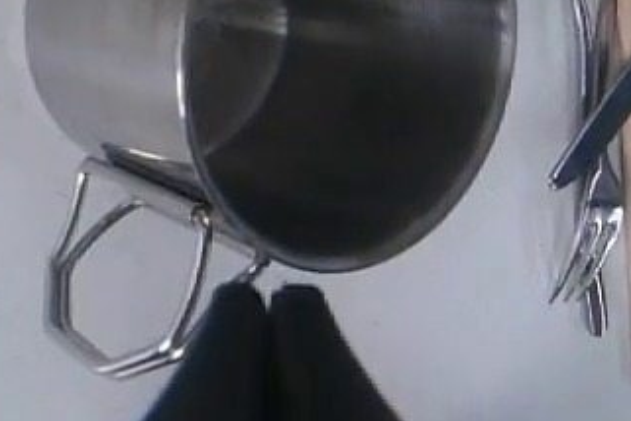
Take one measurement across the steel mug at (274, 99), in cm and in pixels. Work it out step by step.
Physical size ≈ 10.3 cm
Endpoints: (51, 115), (508, 83)
Size in the image = √((508 − 51)² + (115 − 83)²) = 458 px
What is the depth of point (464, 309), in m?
0.324
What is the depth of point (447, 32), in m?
0.207
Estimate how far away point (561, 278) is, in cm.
35.1
